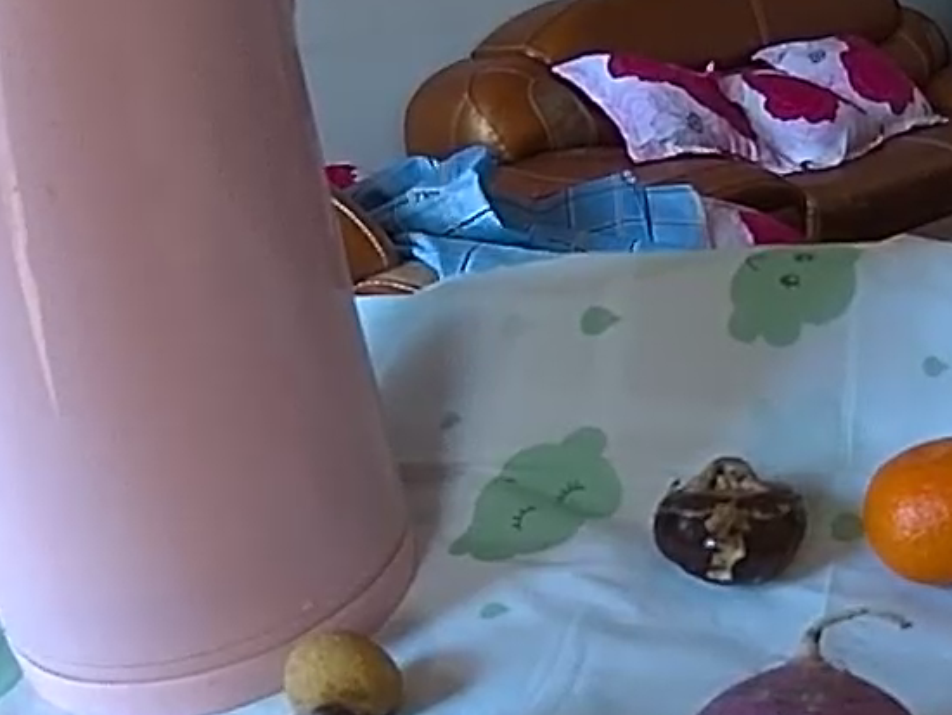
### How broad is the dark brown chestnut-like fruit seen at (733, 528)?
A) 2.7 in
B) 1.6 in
B) 1.6 in

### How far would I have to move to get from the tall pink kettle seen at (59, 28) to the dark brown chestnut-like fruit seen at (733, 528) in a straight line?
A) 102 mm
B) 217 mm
B) 217 mm

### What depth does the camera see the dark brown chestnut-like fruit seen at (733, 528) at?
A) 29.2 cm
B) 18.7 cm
A) 29.2 cm

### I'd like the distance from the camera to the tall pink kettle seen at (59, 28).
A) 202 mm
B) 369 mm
A) 202 mm

